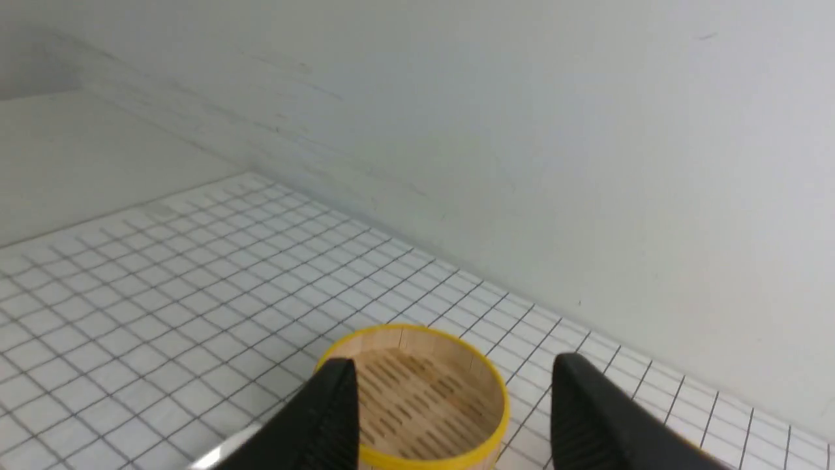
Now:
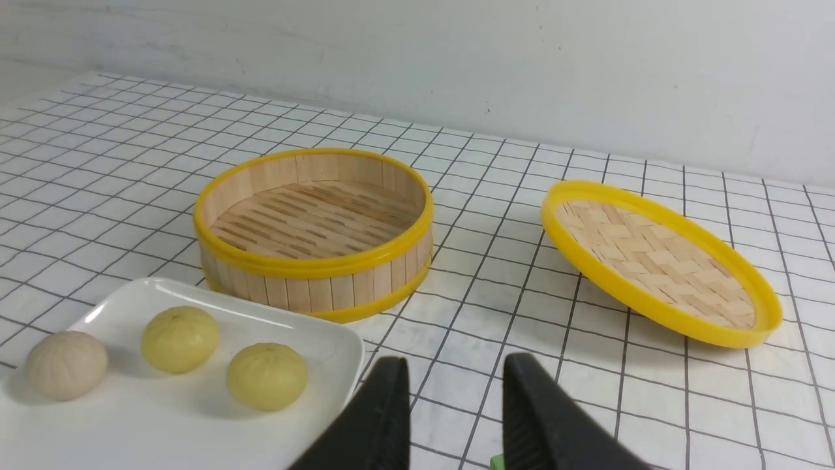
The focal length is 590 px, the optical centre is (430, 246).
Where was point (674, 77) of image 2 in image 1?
[759, 329]
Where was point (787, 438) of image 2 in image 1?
out of view
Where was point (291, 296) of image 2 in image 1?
out of view
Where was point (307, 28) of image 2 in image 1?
[437, 193]
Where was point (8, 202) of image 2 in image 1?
[166, 303]
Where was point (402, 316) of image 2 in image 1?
out of view
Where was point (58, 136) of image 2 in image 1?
[214, 239]
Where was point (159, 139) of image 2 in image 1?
[293, 262]
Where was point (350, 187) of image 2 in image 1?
[441, 365]
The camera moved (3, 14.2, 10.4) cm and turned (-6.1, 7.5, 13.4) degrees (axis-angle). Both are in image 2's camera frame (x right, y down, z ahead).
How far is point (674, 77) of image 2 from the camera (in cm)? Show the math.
In image 1: (759, 329)
Lens distortion: small
Without the rotation = (759, 329) rotated by (6.1, -7.5, -13.4) degrees = (666, 198)
Disparity in y = 198 - 77 = 121 px
Pixels from centre = 198 - 246 = -48 px
Depth = (focal length · move down - pixels from centre · move ahead) / disparity = (590 · 14.2 - (-48) · 10.4) / 121 = (8378 - (-499.2)) / 121 = 8877.2 / 121 = 73.4 cm
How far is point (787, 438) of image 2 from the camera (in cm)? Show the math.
In image 1: out of view, so can't triangulate
Depth by eye ≈ 41.7 cm
